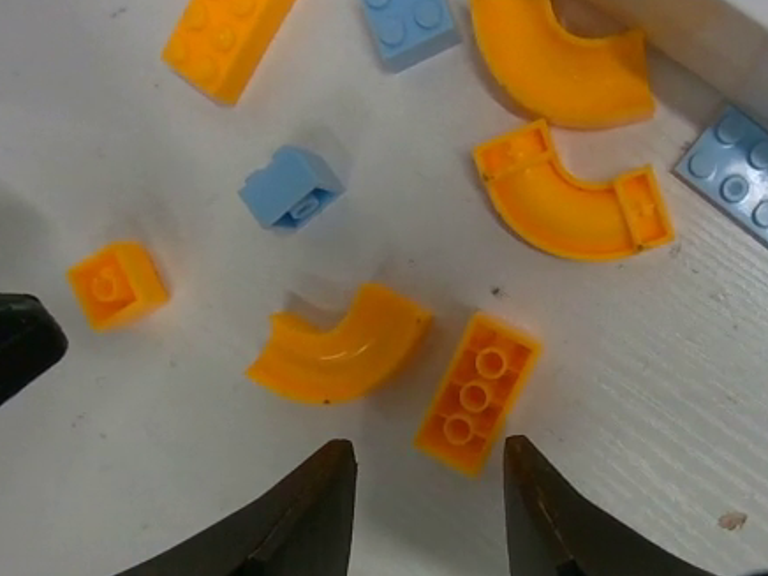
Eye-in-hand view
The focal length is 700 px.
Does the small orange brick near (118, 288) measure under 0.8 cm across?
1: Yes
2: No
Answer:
2
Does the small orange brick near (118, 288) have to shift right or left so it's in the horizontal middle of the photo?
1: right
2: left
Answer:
1
